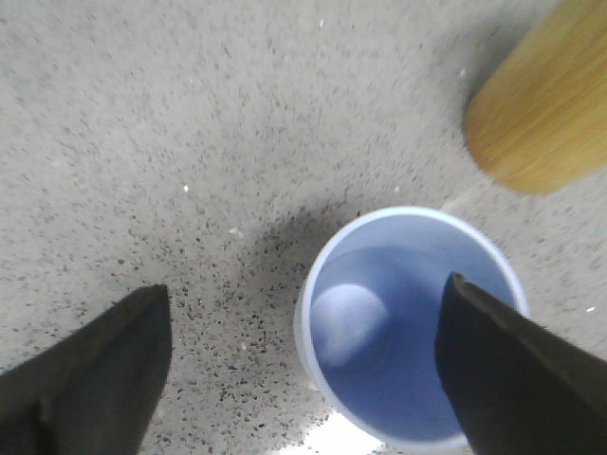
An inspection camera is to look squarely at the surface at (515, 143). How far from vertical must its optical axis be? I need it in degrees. 87 degrees.
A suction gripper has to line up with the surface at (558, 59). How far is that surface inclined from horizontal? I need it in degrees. 89 degrees.
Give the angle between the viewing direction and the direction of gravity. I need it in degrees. 15 degrees.
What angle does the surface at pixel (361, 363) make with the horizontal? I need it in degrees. 12 degrees.
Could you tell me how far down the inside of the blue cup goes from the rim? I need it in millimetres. 106 millimetres.
